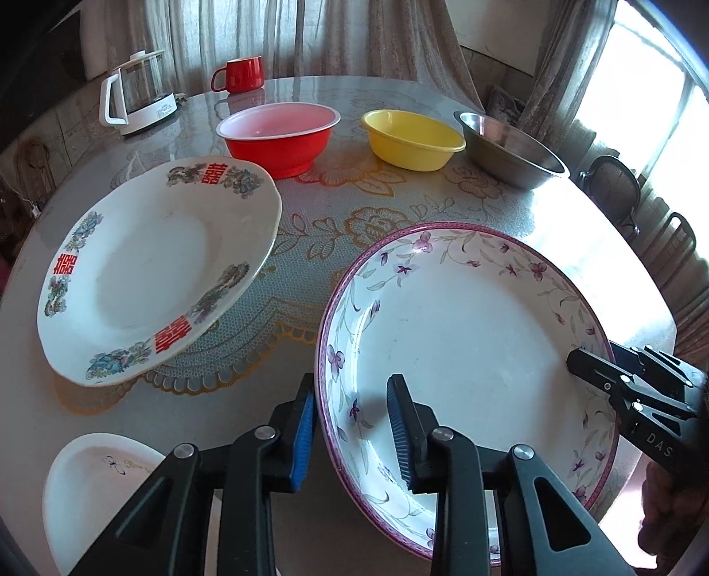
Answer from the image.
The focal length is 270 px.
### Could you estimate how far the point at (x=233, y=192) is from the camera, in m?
0.172

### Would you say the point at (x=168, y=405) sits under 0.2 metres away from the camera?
yep

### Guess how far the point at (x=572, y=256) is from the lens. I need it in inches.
8.9

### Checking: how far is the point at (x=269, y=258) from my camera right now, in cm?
17.5

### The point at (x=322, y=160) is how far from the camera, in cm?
25.3

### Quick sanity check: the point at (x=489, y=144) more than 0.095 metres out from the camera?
yep

